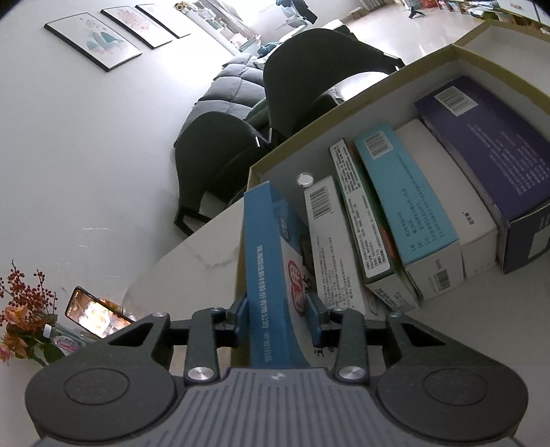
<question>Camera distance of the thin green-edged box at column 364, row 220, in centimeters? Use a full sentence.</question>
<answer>From the lens, the thin green-edged box at column 364, row 220 is about 16.0 cm away.</answer>
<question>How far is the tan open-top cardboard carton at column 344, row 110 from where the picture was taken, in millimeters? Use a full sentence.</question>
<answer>In camera coordinates, the tan open-top cardboard carton at column 344, row 110 has a depth of 199 mm.</answer>
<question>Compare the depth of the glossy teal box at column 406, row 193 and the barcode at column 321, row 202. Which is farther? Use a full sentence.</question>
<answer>Of the two, the glossy teal box at column 406, row 193 and the barcode at column 321, row 202, the farther is the barcode.</answer>
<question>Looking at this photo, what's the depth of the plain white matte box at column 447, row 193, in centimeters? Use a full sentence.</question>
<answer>Measured from the camera, the plain white matte box at column 447, row 193 is 14.8 cm away.</answer>
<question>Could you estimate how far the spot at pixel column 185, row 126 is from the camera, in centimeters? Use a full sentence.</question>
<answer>In camera coordinates, the spot at pixel column 185, row 126 has a depth of 127.7 cm.</answer>
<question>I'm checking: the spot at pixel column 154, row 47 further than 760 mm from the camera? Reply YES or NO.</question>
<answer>YES</answer>
